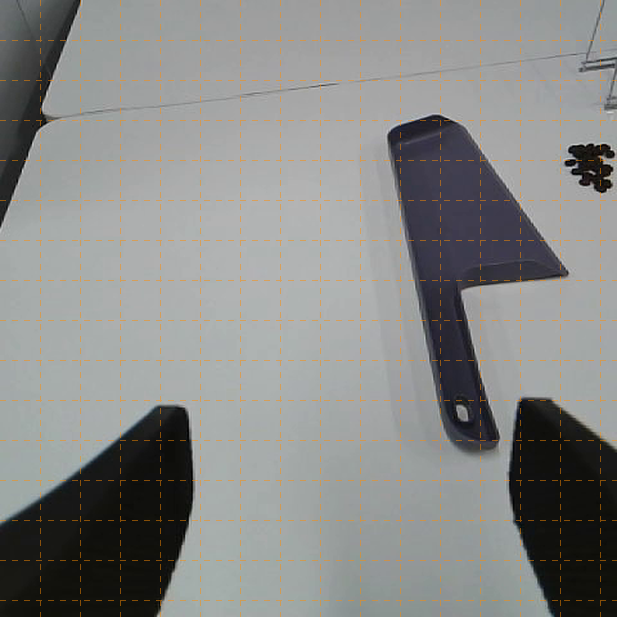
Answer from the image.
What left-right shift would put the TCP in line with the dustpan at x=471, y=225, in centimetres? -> It's 10.6 centimeters to the right.
